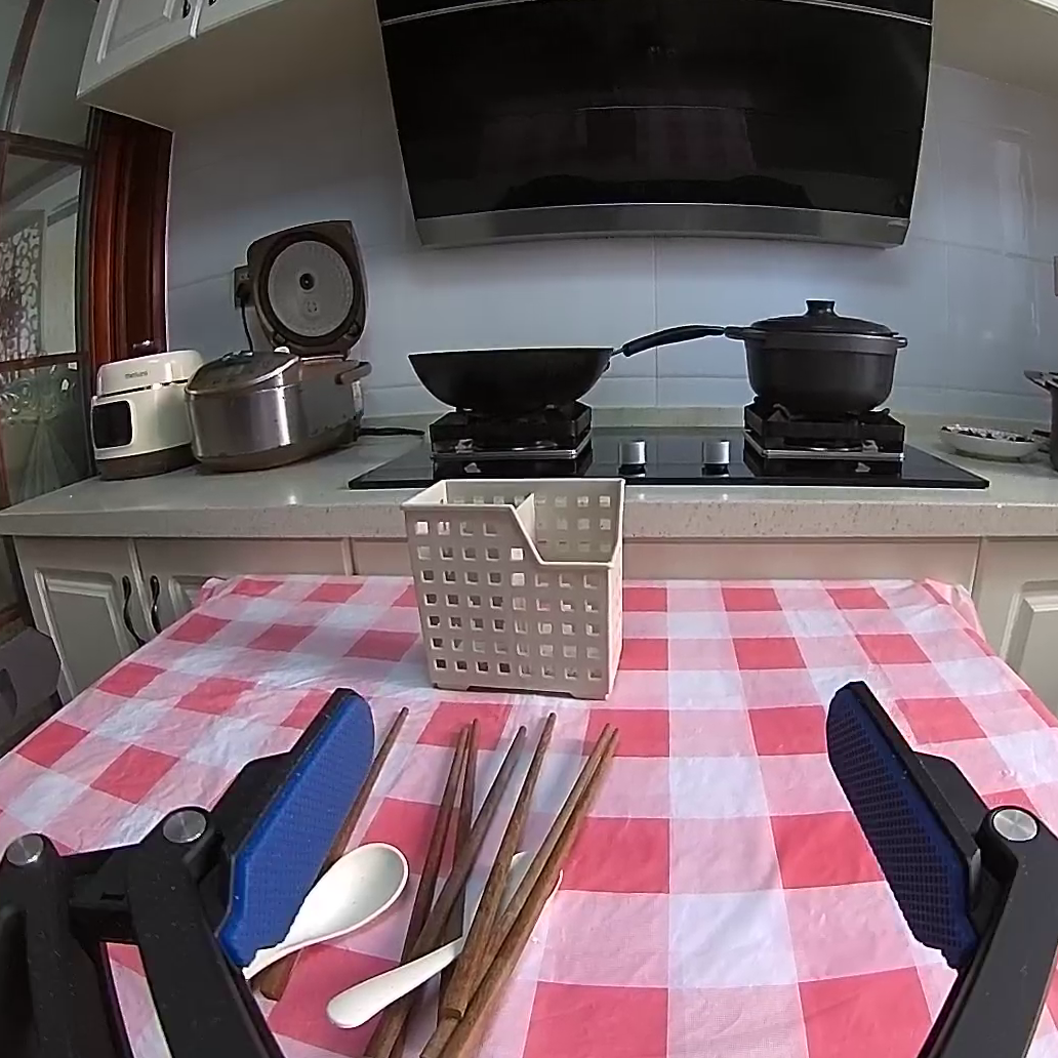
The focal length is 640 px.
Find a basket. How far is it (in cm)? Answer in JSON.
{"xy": [522, 589], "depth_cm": 43.1}
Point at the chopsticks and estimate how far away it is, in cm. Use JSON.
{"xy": [496, 856], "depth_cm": 28.3}
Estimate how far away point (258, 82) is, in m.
0.975
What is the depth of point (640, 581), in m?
0.675
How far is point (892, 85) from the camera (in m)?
0.774
